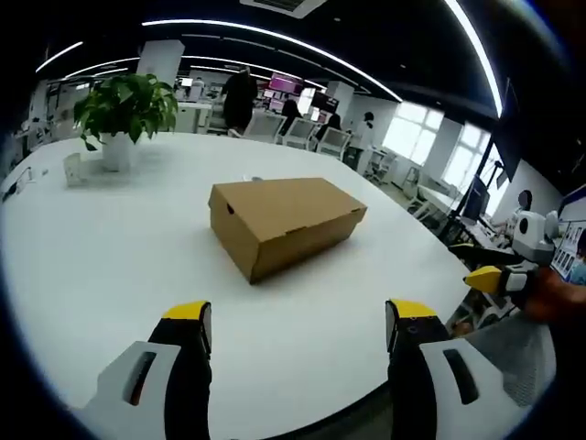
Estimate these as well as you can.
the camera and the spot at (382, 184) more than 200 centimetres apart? Yes
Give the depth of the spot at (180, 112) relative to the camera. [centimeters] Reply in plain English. Estimated at 221 centimetres.
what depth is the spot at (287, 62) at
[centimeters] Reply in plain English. That's 471 centimetres.
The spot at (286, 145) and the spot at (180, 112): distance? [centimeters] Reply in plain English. About 176 centimetres.
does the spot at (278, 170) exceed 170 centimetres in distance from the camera No
